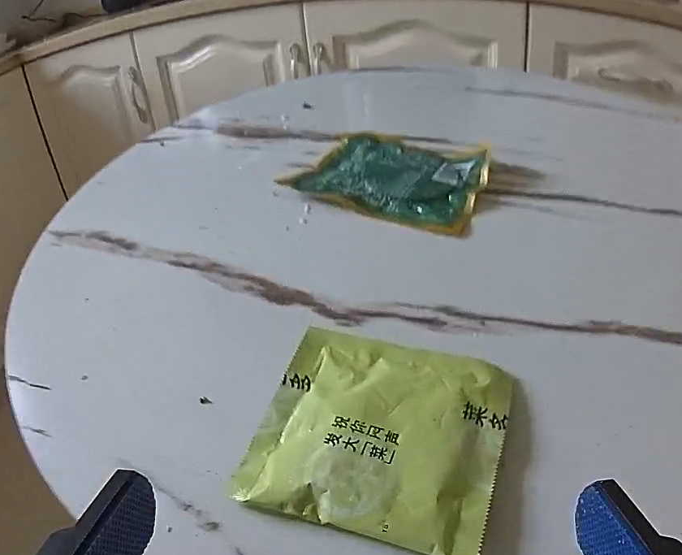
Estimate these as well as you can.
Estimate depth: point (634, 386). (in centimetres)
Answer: About 17.6 centimetres.
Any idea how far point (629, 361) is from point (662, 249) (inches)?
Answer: About 4.0 inches.
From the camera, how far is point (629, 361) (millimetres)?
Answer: About 188 millimetres.
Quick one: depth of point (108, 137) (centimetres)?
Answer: About 123.0 centimetres.
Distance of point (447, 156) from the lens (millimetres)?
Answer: About 352 millimetres.
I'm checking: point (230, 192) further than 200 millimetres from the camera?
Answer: Yes.
